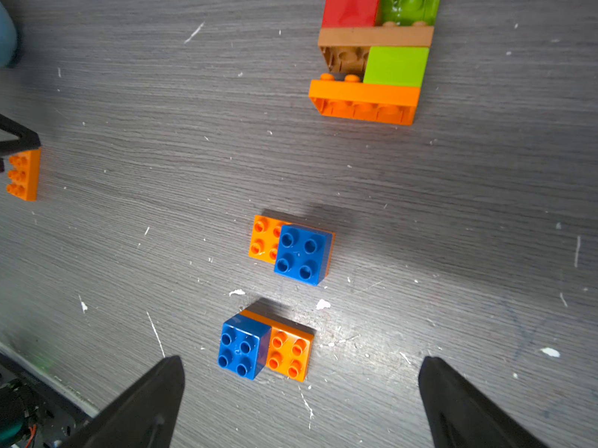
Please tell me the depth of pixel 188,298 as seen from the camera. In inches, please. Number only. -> 9.3
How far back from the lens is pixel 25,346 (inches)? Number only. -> 13.5
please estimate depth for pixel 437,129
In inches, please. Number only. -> 6.2
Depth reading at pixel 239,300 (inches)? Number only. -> 8.5
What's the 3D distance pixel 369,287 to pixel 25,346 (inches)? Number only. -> 18.0
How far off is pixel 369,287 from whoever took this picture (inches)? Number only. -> 6.9
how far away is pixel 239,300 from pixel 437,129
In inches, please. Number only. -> 7.5
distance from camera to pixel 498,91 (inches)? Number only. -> 5.7
